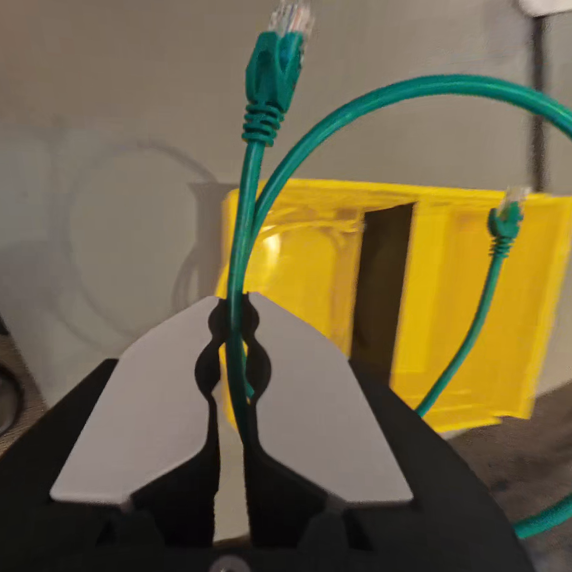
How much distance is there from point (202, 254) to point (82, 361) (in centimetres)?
15.0

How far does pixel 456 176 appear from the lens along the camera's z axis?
444 millimetres

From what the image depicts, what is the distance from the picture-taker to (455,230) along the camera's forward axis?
44.9cm

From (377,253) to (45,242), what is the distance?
301 mm

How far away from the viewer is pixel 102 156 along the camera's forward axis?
298mm

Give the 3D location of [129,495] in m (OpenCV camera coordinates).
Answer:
(-0.027, 0.036, 0.056)

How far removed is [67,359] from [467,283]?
16.67 inches

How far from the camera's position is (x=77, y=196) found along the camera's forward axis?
29.3cm

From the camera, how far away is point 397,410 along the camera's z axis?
0.270 feet

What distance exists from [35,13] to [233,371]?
31.7 centimetres

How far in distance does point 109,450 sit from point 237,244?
2.98 inches

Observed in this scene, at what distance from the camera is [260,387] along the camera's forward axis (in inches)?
3.67

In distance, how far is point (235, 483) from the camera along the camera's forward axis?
392 millimetres

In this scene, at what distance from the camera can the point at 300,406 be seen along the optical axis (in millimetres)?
80

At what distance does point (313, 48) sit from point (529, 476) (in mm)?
2011

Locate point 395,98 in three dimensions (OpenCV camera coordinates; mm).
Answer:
(33, -59, 132)

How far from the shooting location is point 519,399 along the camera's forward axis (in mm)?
389

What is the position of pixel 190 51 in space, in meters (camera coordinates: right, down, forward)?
(-0.083, -0.190, 0.316)
